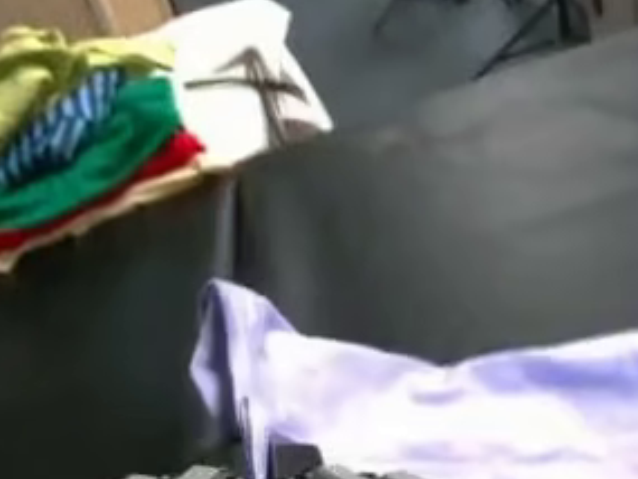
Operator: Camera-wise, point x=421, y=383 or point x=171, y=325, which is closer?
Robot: Point x=421, y=383.
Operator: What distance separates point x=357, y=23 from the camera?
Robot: 349.4 cm.
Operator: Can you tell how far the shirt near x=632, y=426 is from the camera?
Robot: 28.6 cm.
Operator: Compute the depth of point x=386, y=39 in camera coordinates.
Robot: 319.6 cm.
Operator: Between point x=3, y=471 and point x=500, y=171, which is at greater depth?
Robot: Point x=500, y=171.
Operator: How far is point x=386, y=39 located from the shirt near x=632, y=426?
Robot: 305.2 cm.
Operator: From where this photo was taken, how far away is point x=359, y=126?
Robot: 59.0 cm.
